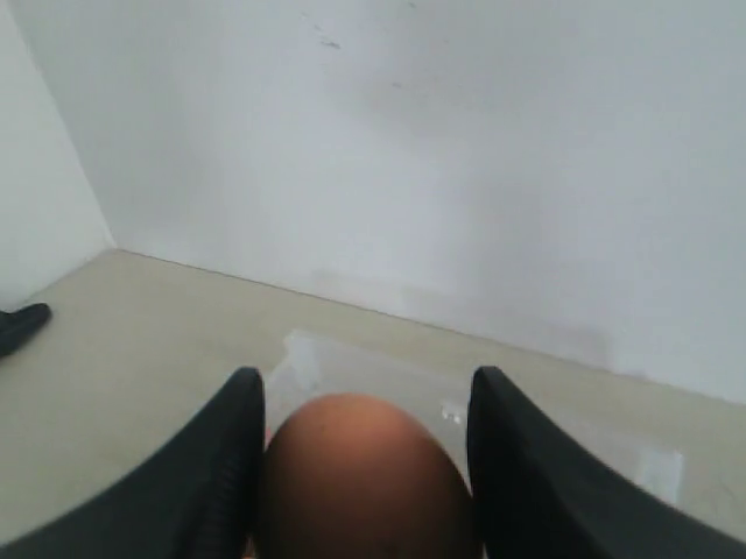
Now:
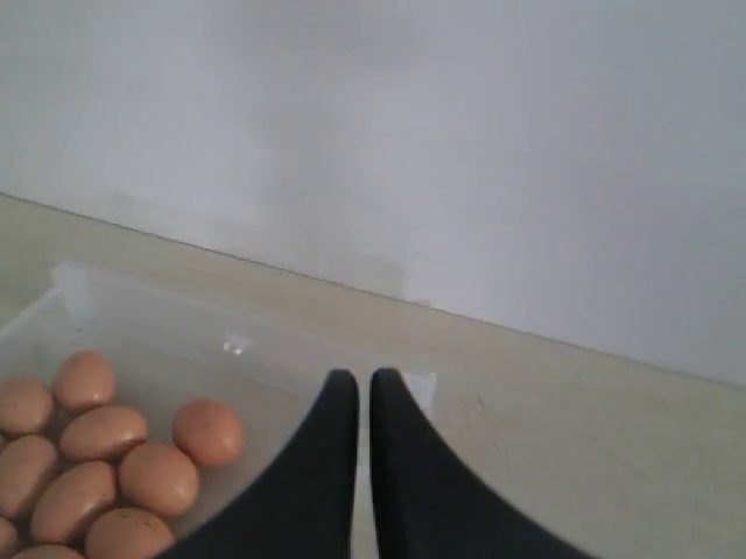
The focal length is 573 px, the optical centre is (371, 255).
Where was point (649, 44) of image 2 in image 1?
out of view
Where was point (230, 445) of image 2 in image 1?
hidden
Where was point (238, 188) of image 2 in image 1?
[438, 260]
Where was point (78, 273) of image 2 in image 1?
[306, 340]
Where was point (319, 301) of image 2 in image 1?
[520, 369]
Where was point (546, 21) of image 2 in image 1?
out of view
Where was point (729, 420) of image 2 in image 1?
out of view
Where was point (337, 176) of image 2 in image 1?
[539, 246]
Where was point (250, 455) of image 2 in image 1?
hidden
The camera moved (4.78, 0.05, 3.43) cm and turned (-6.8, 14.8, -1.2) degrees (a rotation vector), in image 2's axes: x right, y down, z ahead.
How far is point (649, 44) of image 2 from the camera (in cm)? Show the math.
Same point in image 1: out of view, so can't triangulate
Estimated depth ≈ 38.1 cm
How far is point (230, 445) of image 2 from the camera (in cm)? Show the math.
Same point in image 1: hidden, so can't triangulate
Estimated depth ≈ 41.0 cm
